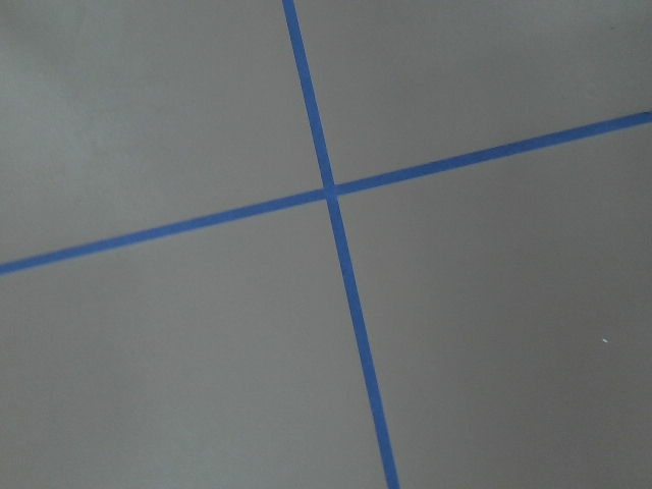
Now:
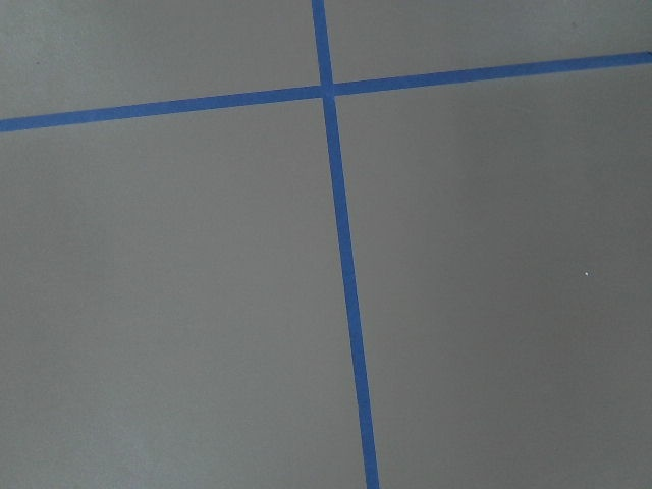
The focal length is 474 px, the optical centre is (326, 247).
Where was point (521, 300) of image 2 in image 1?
[541, 374]
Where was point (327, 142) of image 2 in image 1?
[335, 238]
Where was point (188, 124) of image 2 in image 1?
[209, 237]
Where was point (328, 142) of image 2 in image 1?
[335, 238]
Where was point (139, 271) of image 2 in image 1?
[178, 373]
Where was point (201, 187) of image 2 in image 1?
[225, 293]
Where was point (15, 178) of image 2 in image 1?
[69, 300]
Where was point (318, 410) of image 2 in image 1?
out of view
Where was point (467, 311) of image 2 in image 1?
[487, 389]
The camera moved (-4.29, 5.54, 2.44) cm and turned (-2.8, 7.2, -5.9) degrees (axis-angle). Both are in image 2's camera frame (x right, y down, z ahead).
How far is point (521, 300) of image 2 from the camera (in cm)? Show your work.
Match in image 1: (541, 374)
Lens distortion: small
With the camera's turn undone = (541, 374) rotated by (2.8, -7.2, 5.9) degrees = (459, 362)
Parallax in x = 459 - 521 = -62 px
Pixels from centre = 459 - 326 = 133 px
Depth = (focal length · move right - pixels from centre · move ahead) / parallax = (474 · (-4.29) - 133 · 2.44) / (-62) = (-2033.46 - 324.52) / (-62) = -2357.98 / (-62) = 38.0 cm
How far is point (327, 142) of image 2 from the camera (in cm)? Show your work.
Match in image 1: (335, 238)
Lens distortion: small
With the camera's turn undone = (335, 238) rotated by (2.8, -7.2, 5.9) degrees = (277, 213)
Parallax in y = 213 - 142 = 71 px
Pixels from centre = 213 - 247 = -34 px
Depth = (focal length · move down - pixels from centre · move ahead) / parallax = (474 · 5.54 - (-34) · 2.44) / 71 = (2625.96 - (-82.96)) / 71 = 2708.92 / 71 = 38.2 cm
